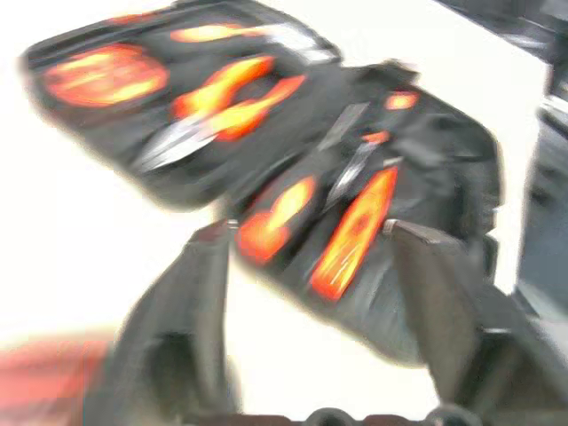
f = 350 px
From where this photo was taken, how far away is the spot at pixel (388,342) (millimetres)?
177
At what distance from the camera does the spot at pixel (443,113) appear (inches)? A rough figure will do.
12
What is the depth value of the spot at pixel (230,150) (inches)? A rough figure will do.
8
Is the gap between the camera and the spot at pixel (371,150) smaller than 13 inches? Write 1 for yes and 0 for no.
1
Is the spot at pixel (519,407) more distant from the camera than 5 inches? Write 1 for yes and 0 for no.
0
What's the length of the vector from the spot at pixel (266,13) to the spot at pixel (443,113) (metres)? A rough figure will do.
0.18
